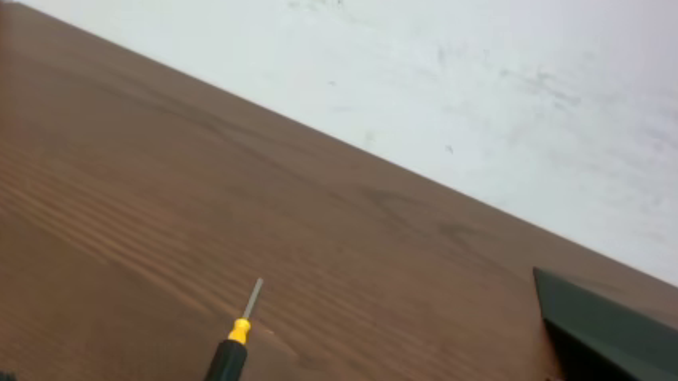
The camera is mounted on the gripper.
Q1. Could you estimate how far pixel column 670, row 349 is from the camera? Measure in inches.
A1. 19.1 inches

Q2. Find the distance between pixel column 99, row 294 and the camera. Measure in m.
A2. 0.307 metres

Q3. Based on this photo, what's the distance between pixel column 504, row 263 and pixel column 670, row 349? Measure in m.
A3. 0.155 metres

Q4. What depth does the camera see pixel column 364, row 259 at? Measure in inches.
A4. 17.4 inches

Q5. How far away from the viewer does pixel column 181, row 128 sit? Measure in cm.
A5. 52.5 centimetres

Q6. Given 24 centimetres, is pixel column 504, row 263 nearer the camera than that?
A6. no

